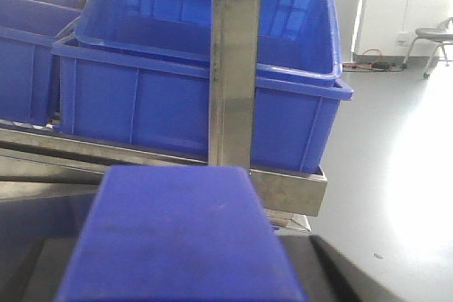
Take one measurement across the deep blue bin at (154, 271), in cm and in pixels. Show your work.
Physical size ≈ 3.9 cm
Edge pixels: (66, 271), (292, 271)
Size in the image = 292 − 66 = 226 px
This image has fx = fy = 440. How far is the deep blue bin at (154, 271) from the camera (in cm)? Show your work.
Depth = focal length × physical size ÷ size in the image = 440 × 3.9 ÷ 226 = 7.6 cm
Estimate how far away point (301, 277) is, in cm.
9.2
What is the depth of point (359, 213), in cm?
212.3
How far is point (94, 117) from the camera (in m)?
0.740
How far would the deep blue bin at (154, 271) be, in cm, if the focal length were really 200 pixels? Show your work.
Depth = focal length × physical size ÷ size in the image = 200 × 3.9 ÷ 226 = 3.5 cm
